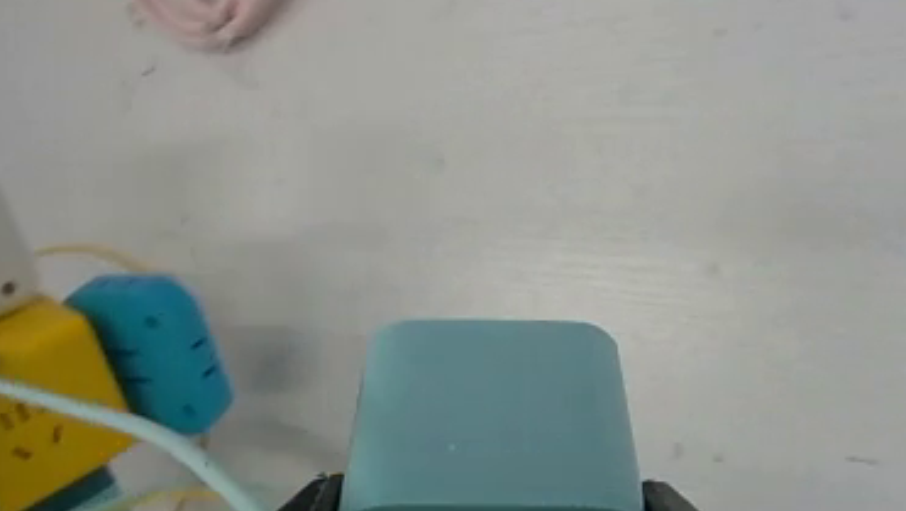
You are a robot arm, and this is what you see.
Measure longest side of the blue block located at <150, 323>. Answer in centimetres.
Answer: Best guess, 6.5 centimetres.
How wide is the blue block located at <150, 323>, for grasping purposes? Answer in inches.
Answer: Looks like 1.6 inches.
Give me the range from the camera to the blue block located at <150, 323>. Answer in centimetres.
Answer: Estimated at 35.4 centimetres.
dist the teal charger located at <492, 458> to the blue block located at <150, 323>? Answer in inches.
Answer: My estimate is 10.3 inches.
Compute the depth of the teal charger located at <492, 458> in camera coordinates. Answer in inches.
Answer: Roughly 5.1 inches.
